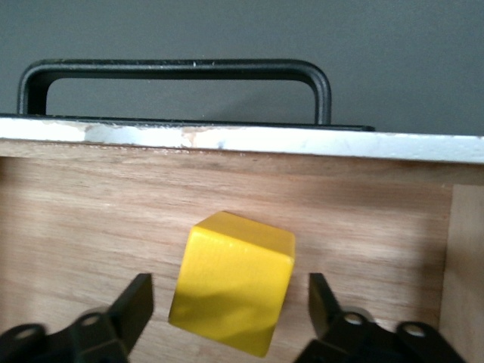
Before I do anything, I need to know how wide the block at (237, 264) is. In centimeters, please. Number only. 4.9
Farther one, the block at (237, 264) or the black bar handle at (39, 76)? black bar handle
